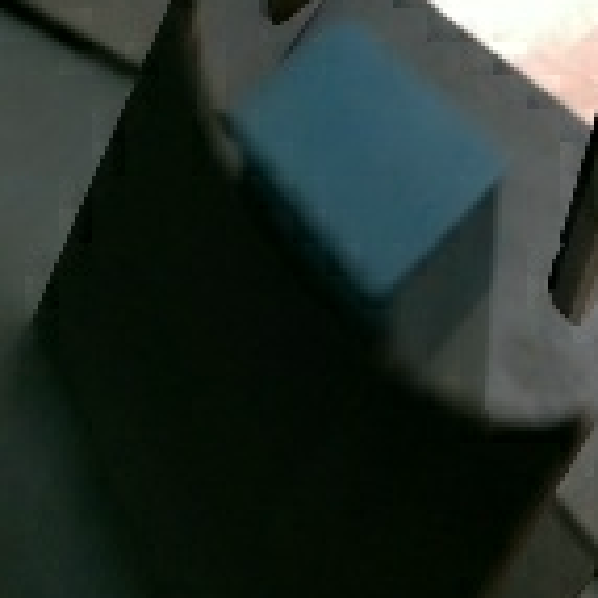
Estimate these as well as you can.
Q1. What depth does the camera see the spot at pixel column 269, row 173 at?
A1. Around 12.6 cm

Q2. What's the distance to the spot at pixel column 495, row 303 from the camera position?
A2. Around 36.5 cm

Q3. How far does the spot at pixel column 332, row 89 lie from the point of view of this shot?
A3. Around 13.1 cm

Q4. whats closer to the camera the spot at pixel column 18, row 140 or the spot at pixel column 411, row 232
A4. The spot at pixel column 411, row 232

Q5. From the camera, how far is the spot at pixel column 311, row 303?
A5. Around 12.1 cm

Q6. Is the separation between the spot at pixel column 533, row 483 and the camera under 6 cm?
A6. No

